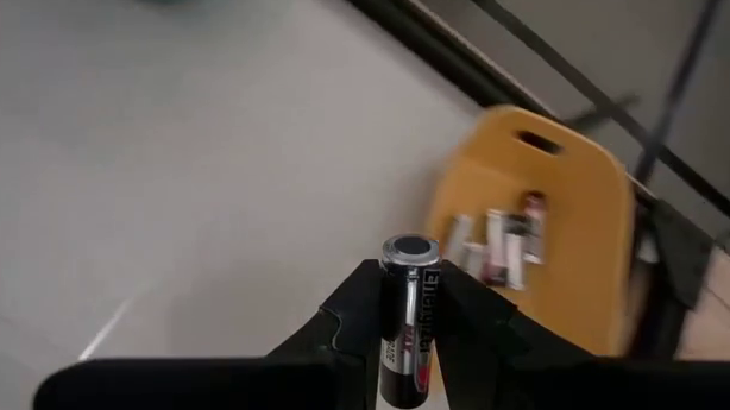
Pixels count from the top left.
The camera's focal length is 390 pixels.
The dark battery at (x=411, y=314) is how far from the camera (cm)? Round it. 9 cm
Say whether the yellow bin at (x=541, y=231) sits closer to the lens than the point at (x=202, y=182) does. No
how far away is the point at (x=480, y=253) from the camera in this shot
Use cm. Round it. 23 cm
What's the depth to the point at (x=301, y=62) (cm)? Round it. 25 cm
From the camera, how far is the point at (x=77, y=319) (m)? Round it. 0.19 m
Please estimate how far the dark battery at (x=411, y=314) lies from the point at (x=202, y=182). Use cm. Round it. 17 cm
